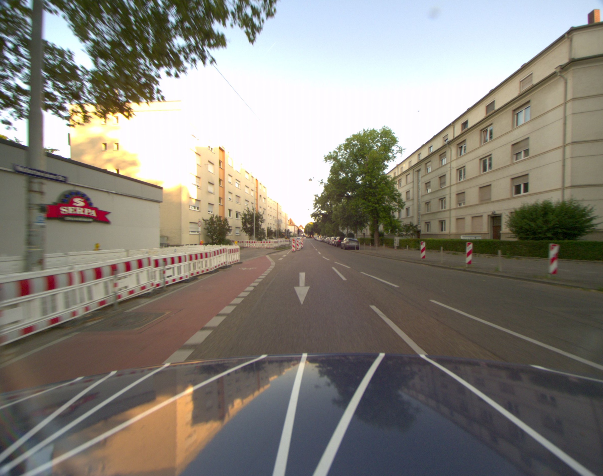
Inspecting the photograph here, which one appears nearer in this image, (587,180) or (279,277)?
(279,277)

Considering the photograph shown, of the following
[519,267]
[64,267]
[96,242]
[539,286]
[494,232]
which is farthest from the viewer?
[494,232]

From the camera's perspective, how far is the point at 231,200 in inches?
1459

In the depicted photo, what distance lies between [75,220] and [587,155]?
95.7 feet

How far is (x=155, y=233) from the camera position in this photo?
519 inches

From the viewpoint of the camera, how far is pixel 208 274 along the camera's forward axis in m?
10.3

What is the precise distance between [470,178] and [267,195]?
151 ft

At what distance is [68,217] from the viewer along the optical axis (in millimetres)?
8641

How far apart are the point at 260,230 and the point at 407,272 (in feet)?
129

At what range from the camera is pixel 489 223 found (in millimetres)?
22545

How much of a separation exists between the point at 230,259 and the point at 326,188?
22.4 meters

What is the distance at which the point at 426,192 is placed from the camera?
114 feet

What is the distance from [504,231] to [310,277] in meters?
21.6

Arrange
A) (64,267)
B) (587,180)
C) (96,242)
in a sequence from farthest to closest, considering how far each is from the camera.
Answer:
(587,180), (96,242), (64,267)

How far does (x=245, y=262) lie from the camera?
55.2ft

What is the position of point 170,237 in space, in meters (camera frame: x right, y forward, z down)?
(-13.72, 24.20, -0.07)

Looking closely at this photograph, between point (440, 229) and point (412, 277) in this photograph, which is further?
point (440, 229)

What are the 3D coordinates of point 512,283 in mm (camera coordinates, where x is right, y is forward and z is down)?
(7379, 7880, 1581)

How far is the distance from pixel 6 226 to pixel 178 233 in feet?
60.1

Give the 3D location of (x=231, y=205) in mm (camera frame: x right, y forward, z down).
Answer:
(-11279, 37315, -5265)

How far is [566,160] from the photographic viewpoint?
15.7 metres

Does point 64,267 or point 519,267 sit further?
point 519,267

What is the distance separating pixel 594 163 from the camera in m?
15.1
